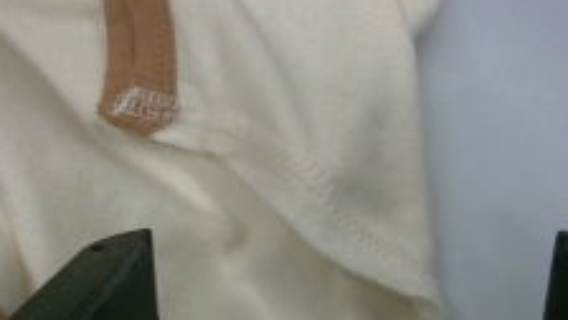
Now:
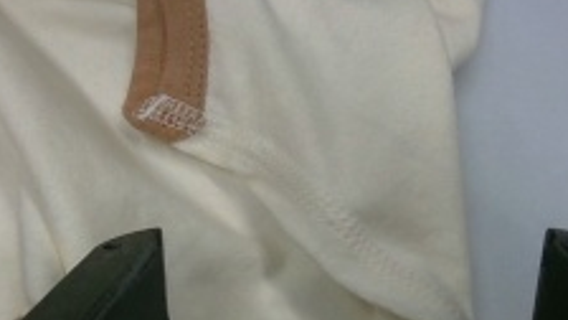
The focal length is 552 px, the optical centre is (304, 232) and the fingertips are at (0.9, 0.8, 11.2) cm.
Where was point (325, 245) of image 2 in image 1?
[305, 213]
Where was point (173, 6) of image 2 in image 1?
out of view
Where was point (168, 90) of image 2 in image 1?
[140, 81]
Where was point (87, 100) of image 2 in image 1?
[46, 81]
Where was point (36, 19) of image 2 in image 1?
out of view
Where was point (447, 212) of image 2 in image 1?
[414, 183]
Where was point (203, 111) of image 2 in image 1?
[176, 97]
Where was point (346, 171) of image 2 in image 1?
[321, 138]
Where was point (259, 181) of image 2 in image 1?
[237, 158]
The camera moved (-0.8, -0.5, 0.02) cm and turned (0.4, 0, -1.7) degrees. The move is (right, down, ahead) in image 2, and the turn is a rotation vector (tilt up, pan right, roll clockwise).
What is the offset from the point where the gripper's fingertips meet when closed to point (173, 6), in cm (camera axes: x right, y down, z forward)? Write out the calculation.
Same point in image 1: out of view, so can't triangulate
Depth ≈ 14.0 cm
Right of the camera = (x - centre x) · depth / focal length = (173 - 304) · 14.0 / 552 = -3.3 cm
Down from the camera = (y - centre y) · depth / focal length = (6 - 232) · 14.0 / 552 = -5.7 cm
Offset = (right, down, depth) - fingertips = (-3.3, -5.7, 14.0) - (0.9, 0.8, 11.2) = (-4.2, -6.5, 2.8) cm
If I closed now, would that point be between the fingertips? no
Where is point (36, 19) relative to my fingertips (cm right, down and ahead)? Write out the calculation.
Same point in image 1: out of view, so can't triangulate
Depth ≈ 14.8 cm
Right of the camera = (x - centre x) · depth / focal length = (36 - 304) · 14.8 / 552 = -7.2 cm
Down from the camera = (y - centre y) · depth / focal length = (19 - 232) · 14.8 / 552 = -5.7 cm
Offset = (right, down, depth) - fingertips = (-7.2, -5.7, 14.8) - (0.9, 0.8, 11.2) = (-8.1, -6.5, 3.6) cm
If I closed now, would that point be between the fingertips? no
